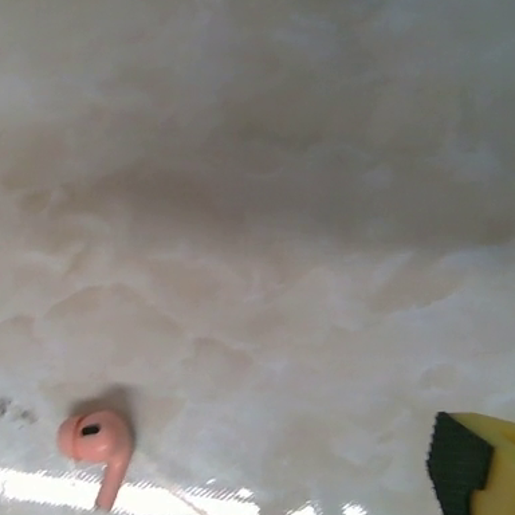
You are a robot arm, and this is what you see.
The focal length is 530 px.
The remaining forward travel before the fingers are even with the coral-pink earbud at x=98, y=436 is 1.8 in.
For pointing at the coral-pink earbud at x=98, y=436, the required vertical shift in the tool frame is down.
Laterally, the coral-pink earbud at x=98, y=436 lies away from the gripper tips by 1.2 in left.
